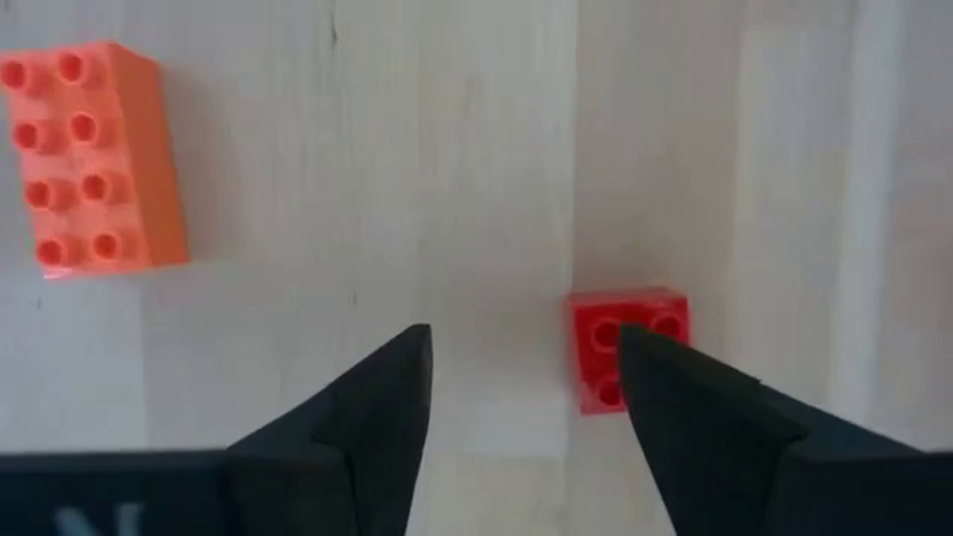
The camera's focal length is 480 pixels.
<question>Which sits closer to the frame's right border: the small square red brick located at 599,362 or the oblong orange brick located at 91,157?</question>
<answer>the small square red brick</answer>
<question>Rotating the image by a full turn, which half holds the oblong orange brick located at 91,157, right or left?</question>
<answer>left</answer>
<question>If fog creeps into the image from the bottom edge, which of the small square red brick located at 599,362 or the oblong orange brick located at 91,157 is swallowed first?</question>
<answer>the small square red brick</answer>
